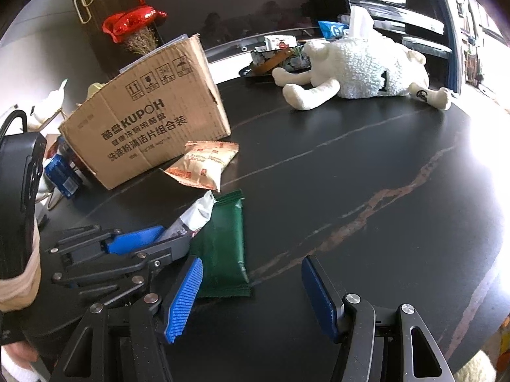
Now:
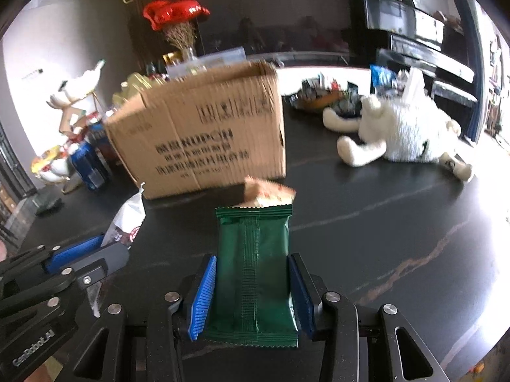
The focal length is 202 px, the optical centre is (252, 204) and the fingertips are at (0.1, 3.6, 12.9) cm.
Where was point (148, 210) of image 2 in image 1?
[111, 198]
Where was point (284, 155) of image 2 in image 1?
[221, 112]
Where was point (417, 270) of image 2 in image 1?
[397, 200]
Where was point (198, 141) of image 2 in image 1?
[135, 118]
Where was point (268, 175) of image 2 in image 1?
[211, 136]
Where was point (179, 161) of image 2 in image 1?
[125, 143]
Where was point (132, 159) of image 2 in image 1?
[87, 153]
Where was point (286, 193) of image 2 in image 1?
[227, 148]
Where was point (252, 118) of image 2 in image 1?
[177, 82]
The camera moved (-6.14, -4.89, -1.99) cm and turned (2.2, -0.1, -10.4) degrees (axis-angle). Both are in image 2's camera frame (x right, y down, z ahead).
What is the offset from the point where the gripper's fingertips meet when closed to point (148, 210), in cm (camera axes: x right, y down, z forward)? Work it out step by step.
Same point in image 1: (111, 198)
Lens distortion: too large to triangulate
Depth by eye ≈ 29.1 cm
Right of the camera ≈ -16.4 cm
Down from the camera ≈ 0.9 cm
From the fingertips = (right, down, depth) - fingertips = (-16.4, 0.9, 29.1) - (0.1, 3.6, 12.9) = (-16.5, -2.7, 16.2) cm
Between the fingers? no
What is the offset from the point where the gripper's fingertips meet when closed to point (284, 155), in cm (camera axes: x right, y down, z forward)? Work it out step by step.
Same point in image 1: (221, 112)
Lens distortion: small
With the camera's turn undone = (221, 112) rotated by (-2.2, 0.1, 10.4) degrees = (238, 117)
Shift in x = 238 - 284 = -46 px
Pixels from centre = 238 - 252 = -14 px
Depth = (focal length · move right - pixels from centre · move ahead) / shift = (202 · (-6.14) - (-14) · (-1.99)) / (-46) = (-1240.28 - 27.86) / (-46) = -1268.14 / (-46) = 27.6 cm
Right of the camera ≈ 4.5 cm
Down from the camera ≈ -6.9 cm
From the fingertips = (right, down, depth) - fingertips = (4.5, -6.9, 27.6) - (0.1, 3.6, 12.9) = (4.4, -10.5, 14.7) cm
Between the fingers? no
